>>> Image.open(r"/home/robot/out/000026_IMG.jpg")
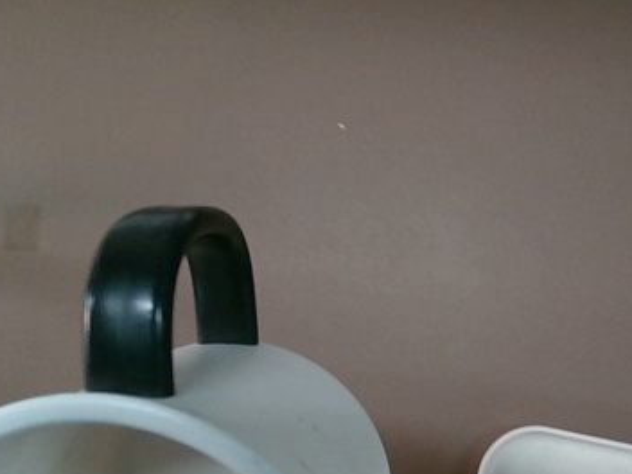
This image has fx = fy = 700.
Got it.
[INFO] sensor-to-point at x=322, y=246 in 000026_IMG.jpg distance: 17.3 inches.
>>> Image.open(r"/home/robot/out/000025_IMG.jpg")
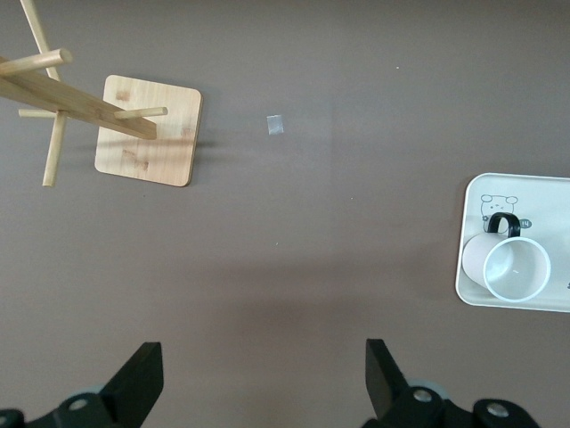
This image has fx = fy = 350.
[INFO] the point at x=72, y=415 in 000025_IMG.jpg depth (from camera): 3.9 inches.
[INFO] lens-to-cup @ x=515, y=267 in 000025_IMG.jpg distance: 22.2 inches.
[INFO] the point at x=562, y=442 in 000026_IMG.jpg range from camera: 15.4 inches.
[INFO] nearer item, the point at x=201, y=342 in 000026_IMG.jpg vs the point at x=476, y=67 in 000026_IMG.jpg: The point at x=201, y=342 in 000026_IMG.jpg.
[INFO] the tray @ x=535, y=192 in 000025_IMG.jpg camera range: 22.0 inches.
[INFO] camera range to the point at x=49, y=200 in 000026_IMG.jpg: 18.8 inches.
